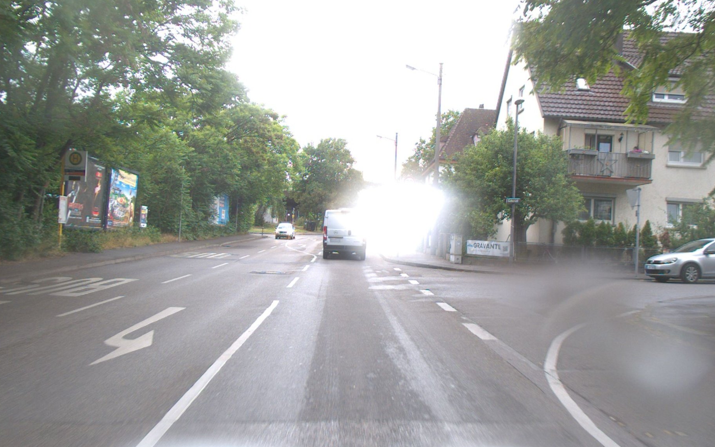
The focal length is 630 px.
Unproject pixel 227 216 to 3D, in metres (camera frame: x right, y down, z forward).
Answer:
(-10.95, -0.54, 53.29)

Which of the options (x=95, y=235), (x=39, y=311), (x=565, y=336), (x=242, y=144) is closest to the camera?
(x=565, y=336)

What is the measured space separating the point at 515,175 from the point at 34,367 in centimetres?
2054

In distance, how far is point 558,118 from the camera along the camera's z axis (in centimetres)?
2790

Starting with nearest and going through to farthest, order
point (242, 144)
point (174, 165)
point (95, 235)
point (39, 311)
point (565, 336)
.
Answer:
point (565, 336) → point (39, 311) → point (95, 235) → point (174, 165) → point (242, 144)

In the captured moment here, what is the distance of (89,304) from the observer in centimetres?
1152

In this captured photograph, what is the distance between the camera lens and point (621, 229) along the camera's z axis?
24765 mm

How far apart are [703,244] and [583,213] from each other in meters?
4.50

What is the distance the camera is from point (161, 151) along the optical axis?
30714mm

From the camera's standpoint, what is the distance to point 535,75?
11143mm

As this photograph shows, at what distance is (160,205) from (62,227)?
44.2 feet

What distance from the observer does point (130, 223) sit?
2920cm

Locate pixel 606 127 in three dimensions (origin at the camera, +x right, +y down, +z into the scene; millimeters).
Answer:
(10279, -3754, 25991)

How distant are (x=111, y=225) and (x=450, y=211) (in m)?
17.2

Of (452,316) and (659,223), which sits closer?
(452,316)

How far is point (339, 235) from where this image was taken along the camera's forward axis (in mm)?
28563

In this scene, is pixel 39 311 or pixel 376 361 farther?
pixel 39 311

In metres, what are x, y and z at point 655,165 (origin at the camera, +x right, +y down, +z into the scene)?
(13.34, -2.47, 28.27)

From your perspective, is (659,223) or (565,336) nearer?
(565,336)

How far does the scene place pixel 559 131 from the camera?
28150 mm

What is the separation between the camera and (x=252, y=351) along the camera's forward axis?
7.84m

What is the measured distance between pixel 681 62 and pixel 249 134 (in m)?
41.9

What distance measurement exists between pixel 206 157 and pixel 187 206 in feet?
15.7
